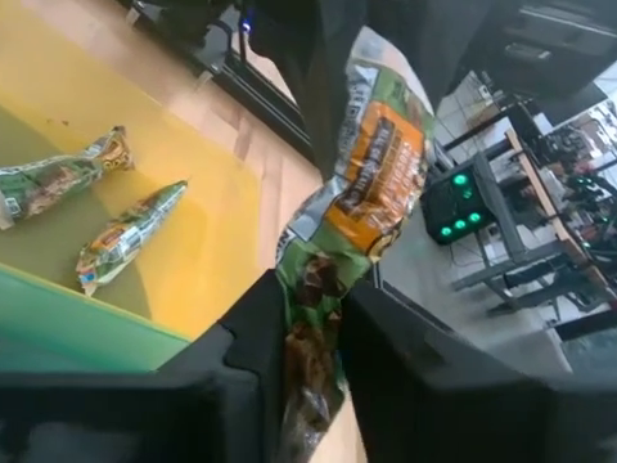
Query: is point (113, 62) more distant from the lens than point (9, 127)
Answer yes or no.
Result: yes
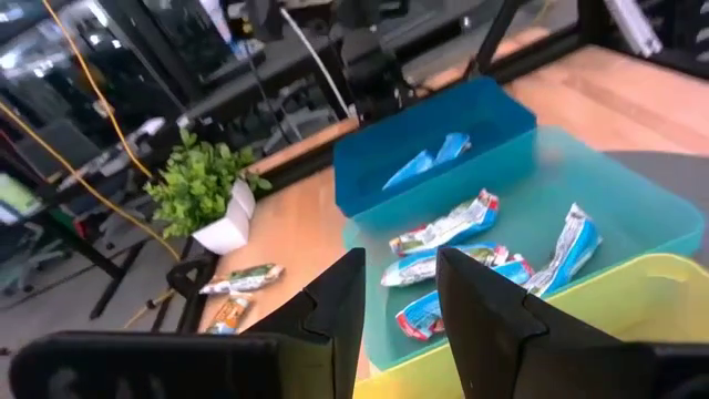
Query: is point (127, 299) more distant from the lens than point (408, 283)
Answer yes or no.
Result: yes
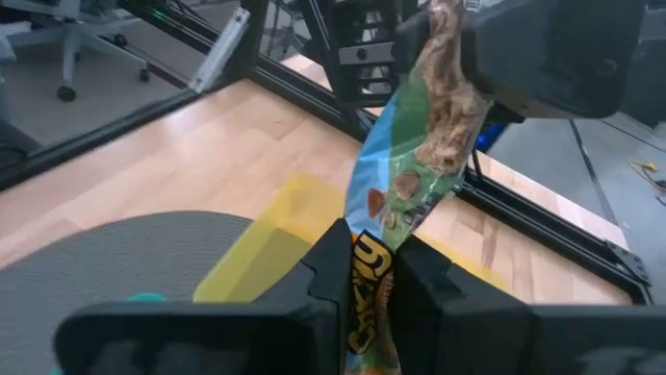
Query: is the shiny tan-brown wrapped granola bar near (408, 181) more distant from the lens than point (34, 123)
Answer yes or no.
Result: no
